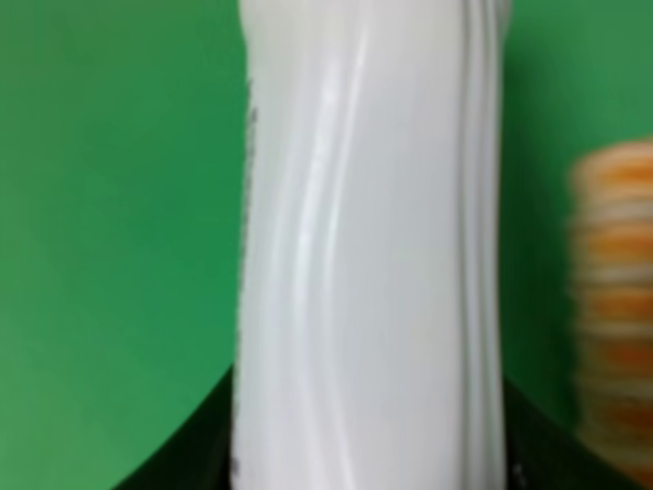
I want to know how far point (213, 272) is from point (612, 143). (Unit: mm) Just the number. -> 124
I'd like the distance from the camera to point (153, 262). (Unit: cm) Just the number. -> 18.2
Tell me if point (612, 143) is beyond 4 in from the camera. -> Yes
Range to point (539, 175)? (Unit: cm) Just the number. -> 18.5
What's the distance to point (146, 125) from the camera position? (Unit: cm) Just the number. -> 19.0
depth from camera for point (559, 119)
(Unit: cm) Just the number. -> 18.8
